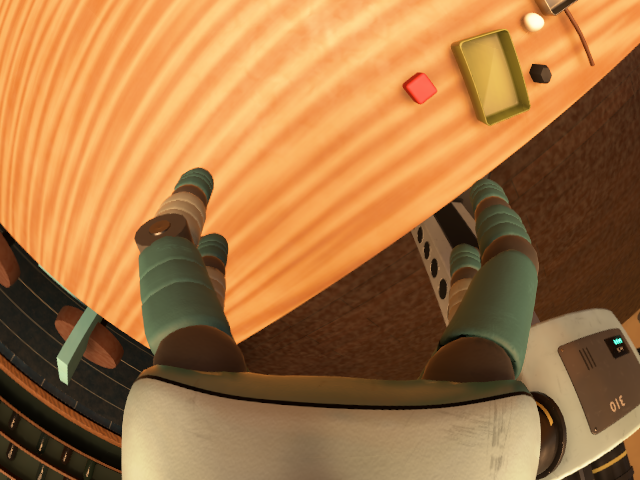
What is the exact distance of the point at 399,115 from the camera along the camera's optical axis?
365 millimetres

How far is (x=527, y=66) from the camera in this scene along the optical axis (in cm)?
29.1

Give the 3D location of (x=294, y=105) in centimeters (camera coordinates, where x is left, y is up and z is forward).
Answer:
(3.6, 19.2, 36.3)

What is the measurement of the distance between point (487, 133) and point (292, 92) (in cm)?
31.0

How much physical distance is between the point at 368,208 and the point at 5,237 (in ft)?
5.88

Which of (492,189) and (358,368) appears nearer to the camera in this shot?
(492,189)

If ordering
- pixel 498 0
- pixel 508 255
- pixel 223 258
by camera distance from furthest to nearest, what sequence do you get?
pixel 498 0, pixel 223 258, pixel 508 255

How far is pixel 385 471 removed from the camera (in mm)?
23

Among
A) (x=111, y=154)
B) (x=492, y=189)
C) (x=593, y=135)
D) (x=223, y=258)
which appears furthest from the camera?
(x=593, y=135)

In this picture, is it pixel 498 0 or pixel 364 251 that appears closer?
pixel 498 0

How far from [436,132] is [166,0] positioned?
461 mm

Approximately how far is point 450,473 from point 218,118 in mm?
443

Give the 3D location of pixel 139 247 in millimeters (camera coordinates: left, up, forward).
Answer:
(52, -2, 68)

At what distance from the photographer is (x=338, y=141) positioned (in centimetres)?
39.3

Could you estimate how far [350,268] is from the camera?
1.760ft

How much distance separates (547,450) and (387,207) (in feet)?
1.39

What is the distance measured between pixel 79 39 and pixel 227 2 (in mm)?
297

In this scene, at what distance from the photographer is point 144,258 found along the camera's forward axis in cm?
6.4

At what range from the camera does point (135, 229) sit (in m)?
0.50

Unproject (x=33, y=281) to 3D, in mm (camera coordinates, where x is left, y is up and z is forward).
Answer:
(2152, -312, 1269)

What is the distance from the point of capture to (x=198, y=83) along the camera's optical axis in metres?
0.34

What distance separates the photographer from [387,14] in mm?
279

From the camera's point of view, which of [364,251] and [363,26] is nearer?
[363,26]
